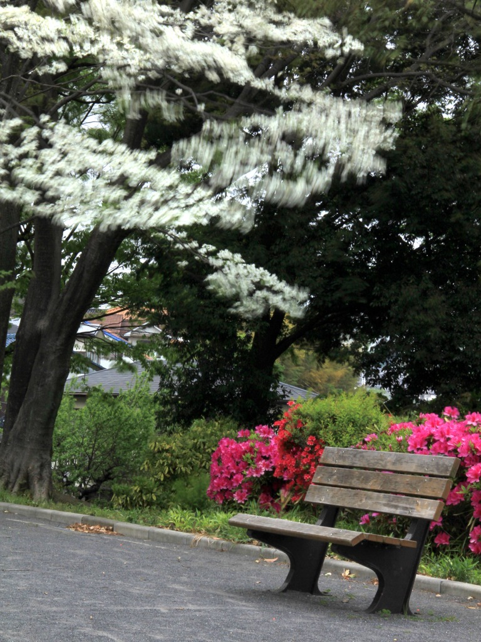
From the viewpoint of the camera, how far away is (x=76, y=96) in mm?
11031

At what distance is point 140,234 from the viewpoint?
647 inches

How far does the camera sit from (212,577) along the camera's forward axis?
636cm

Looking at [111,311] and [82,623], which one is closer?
[82,623]

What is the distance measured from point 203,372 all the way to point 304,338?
3280mm

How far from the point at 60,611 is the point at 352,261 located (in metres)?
12.7

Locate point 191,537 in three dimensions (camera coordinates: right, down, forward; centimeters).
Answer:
(-51, 226, 855)

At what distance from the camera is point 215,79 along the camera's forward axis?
10008 mm

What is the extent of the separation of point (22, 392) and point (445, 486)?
9987 mm

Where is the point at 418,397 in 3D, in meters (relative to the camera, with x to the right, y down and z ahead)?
(3.67, 1.58, 16.88)

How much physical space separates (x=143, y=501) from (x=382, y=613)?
669 centimetres

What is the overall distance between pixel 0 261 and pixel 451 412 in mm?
9109

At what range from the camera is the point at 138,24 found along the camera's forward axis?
9.59 metres

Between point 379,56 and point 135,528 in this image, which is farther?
point 379,56

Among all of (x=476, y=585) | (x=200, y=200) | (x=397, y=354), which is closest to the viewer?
(x=476, y=585)

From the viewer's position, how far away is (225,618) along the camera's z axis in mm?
4664

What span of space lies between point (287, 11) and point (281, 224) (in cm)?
503

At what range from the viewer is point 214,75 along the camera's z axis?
383 inches

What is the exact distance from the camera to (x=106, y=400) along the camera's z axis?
1839 centimetres

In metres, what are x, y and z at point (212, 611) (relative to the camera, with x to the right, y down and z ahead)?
(-0.17, 1.72, 4.86)

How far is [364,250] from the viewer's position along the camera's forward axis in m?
16.7

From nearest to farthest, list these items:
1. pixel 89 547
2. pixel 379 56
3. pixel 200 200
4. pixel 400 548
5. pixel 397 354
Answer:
1. pixel 400 548
2. pixel 89 547
3. pixel 200 200
4. pixel 379 56
5. pixel 397 354

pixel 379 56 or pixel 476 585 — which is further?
pixel 379 56
